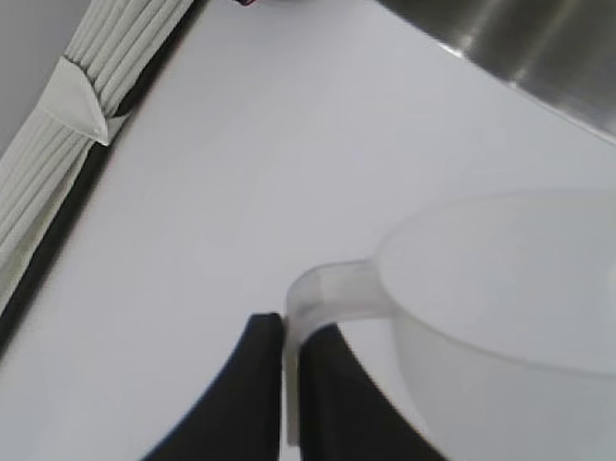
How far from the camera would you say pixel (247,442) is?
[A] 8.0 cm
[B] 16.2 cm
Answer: [A]
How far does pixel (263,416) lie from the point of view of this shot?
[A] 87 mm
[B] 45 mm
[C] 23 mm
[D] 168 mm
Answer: [A]
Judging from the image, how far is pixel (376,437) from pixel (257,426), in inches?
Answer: 0.6 in
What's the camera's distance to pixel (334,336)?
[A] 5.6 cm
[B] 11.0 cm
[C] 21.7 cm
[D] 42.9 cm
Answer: [B]
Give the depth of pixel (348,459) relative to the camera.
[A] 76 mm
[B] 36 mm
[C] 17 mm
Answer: [A]
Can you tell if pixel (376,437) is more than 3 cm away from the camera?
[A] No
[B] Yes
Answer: [B]
